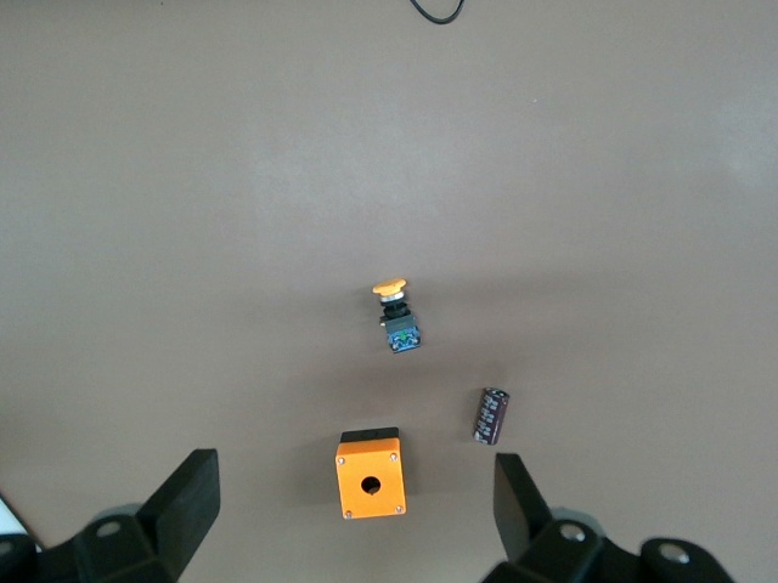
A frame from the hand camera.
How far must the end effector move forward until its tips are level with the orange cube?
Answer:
~34.0 centimeters
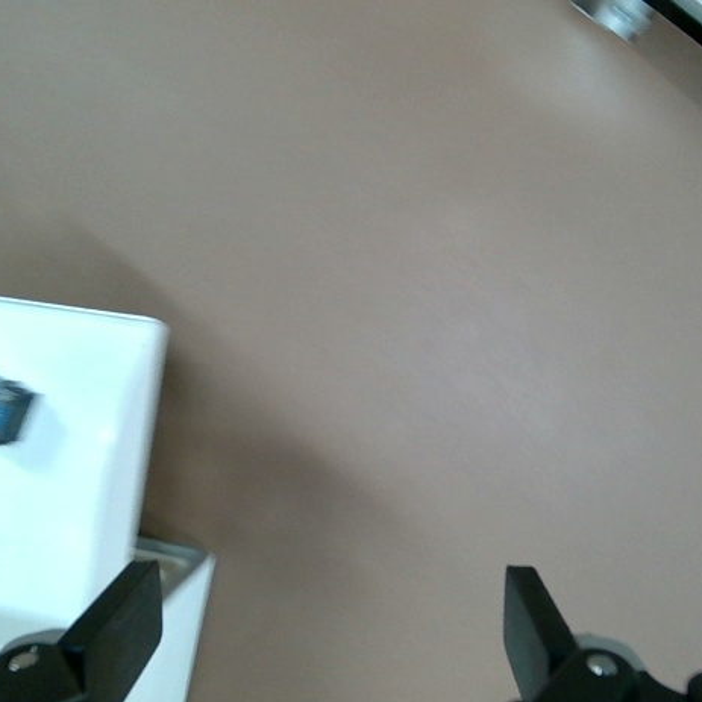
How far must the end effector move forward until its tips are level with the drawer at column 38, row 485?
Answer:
~19.4 centimeters
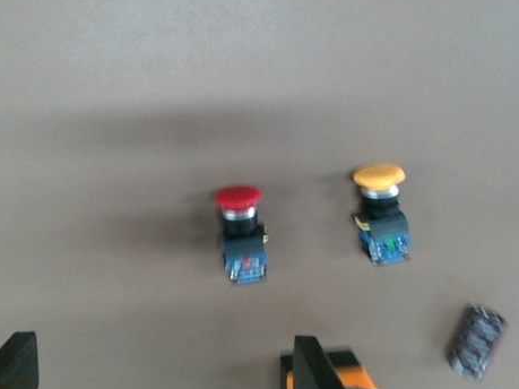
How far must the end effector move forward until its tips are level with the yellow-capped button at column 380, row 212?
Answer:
~19.8 centimeters
